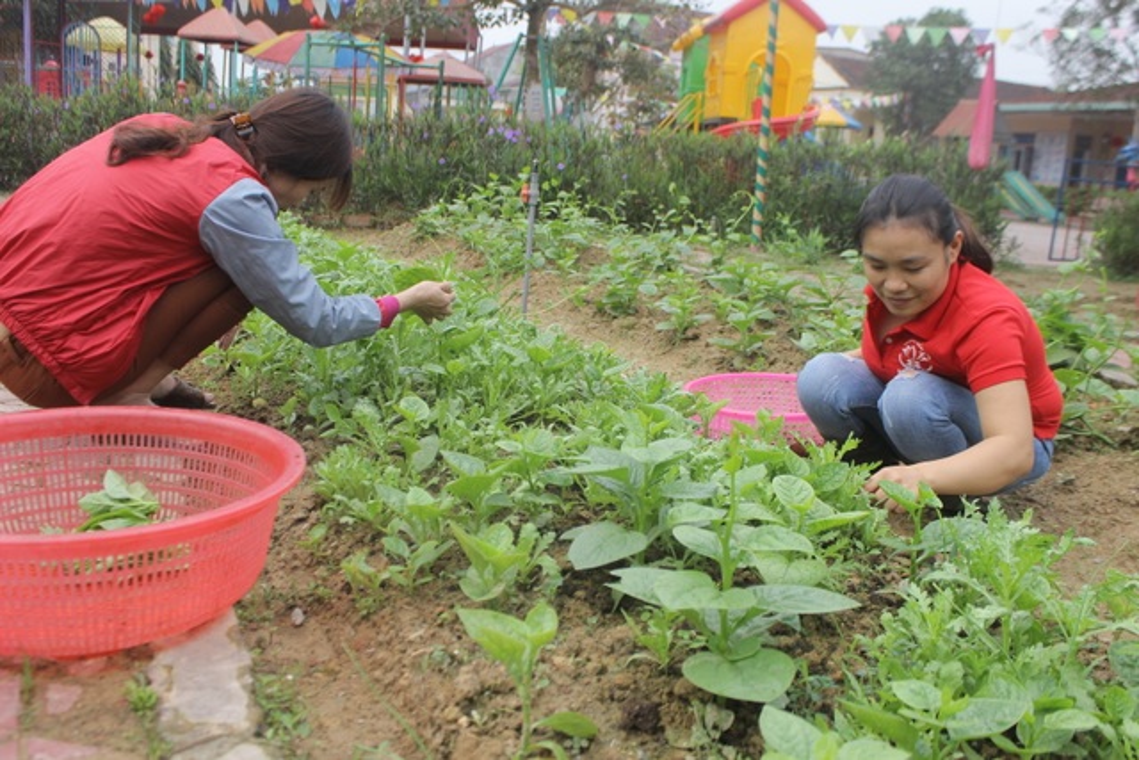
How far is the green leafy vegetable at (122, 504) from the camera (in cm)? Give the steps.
Opposite edges: (78, 502), (159, 502)
True size ≈ 14.6 cm
Apparent size = 159 − 78 = 81 px
Focal length ≈ 1040 px
Depth = focal length × true size ÷ apparent size = 1040 × 14.6 ÷ 81 = 187.5 cm
